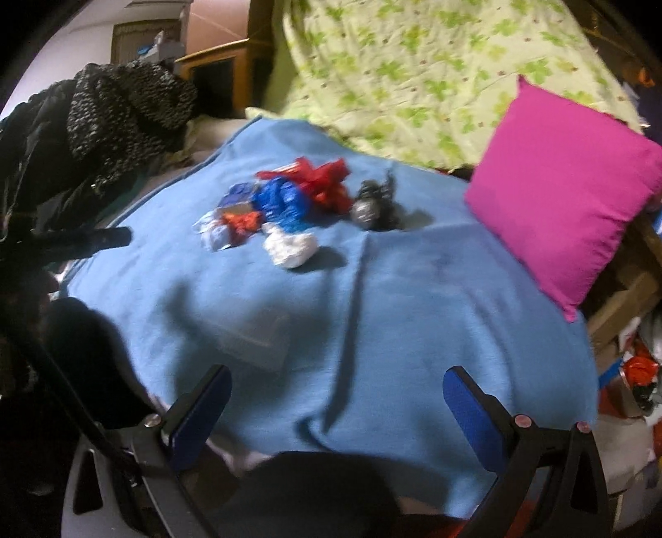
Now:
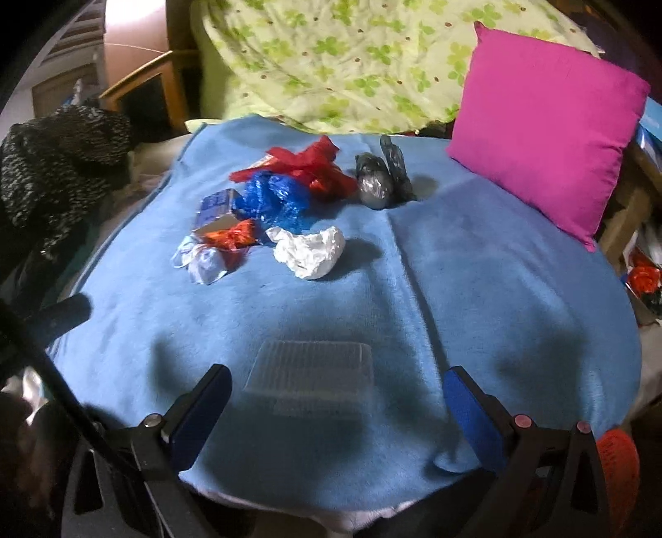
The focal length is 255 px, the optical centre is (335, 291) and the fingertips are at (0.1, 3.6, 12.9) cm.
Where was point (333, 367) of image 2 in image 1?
[267, 331]
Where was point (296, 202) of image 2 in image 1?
[297, 208]
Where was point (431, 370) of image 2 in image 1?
[333, 356]
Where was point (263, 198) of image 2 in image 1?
[274, 198]
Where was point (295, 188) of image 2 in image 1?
[299, 196]
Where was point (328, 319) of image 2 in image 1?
[281, 298]
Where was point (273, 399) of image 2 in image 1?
[221, 338]
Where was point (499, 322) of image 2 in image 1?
[419, 346]
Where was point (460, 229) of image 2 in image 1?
[430, 264]
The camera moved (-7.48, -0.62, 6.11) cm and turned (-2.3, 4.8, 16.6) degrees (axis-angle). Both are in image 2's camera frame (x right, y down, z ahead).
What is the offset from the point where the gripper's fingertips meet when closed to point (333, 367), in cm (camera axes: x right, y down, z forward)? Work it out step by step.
Same point in image 1: (267, 331)
Lens distortion: small
Without the rotation = (267, 331) rotated by (2.3, -4.8, -16.6) degrees = (258, 343)
Shift in x = 258 − 333 = -75 px
Pixels from centre = 258 − 335 = -77 px
Depth = (focal length × move right − pixels from centre × move ahead) ÷ shift = (255 × (-7.48) − (-77) × 6.11) ÷ (-75) = (-1907.4 − (-470.47)) ÷ (-75) = -1436.93 ÷ (-75) = 19.2 cm
Right of the camera ≈ -0.1 cm
Down from the camera ≈ 5.9 cm
From the fingertips = (right, down, depth) − fingertips = (-0.1, 5.9, 19.2) − (0.1, 3.6, 12.9) = (-0.2, 2.3, 6.3) cm
Between the fingers? no
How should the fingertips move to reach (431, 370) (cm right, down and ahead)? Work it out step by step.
Same point in image 1: (333, 356)
Lens distortion: small
Without the rotation = (333, 356) rotated by (2.3, -4.8, -16.6) degrees = (329, 346)
Shift in x = 329 − 431 = -102 px
Pixels from centre = 329 − 335 = -6 px
Depth = (focal length × move right − pixels from centre × move ahead) ÷ shift = (255 × (-7.48) − (-6) × 6.11) ÷ (-102) = (-1907.4 − (-36.66)) ÷ (-102) = -1870.74 ÷ (-102) = 18.3 cm
Right of the camera ≈ 7.6 cm
Down from the camera ≈ 6.1 cm
From the fingertips = (right, down, depth) − fingertips = (7.6, 6.1, 18.3) − (0.1, 3.6, 12.9) = (7.5, 2.5, 5.4) cm
Between the fingers? no
